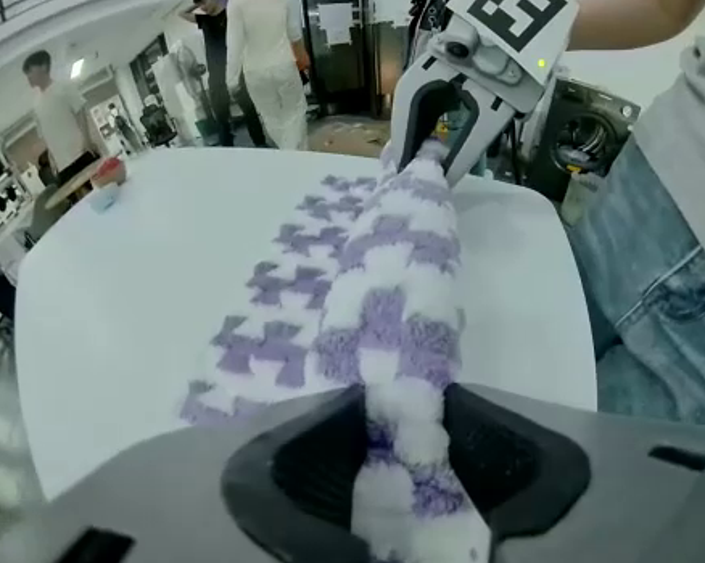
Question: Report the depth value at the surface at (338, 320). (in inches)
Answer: ~4.7 inches

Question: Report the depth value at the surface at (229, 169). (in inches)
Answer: ~16.1 inches

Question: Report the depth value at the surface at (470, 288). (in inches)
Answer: ~7.3 inches

